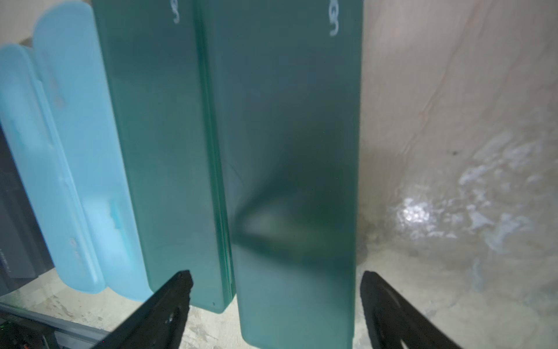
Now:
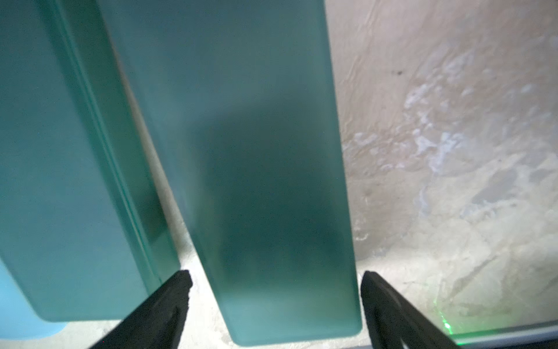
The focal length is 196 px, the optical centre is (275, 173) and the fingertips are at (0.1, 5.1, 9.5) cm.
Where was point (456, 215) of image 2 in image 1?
[519, 299]
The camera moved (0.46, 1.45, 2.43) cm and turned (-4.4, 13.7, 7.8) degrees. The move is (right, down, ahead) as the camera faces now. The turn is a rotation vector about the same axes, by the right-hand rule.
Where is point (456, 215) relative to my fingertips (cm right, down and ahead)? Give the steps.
Same point in image 1: (519, 299)
Lens distortion: small
With the camera's turn undone = (519, 299) rotated by (4.4, -13.7, -7.8) degrees = (430, 232)
Parallax in x = 430 - 456 = -26 px
Pixels from centre = 430 - 275 = 155 px
Depth = (focal length * move right - pixels from centre * move ahead) / parallax = (196 * 0.46 - 155 * 2.43) / (-26) = (90.16 - 376.65) / (-26) = -286.49 / (-26) = 11.0 cm
Right of the camera ~ 10.2 cm
Down from the camera ~ 2.2 cm
From the fingertips = (right, down, depth) - fingertips = (10.2, 2.2, 11.0) - (0.1, 5.1, 9.5) = (10.1, -2.9, 1.5) cm
Between the fingers? no
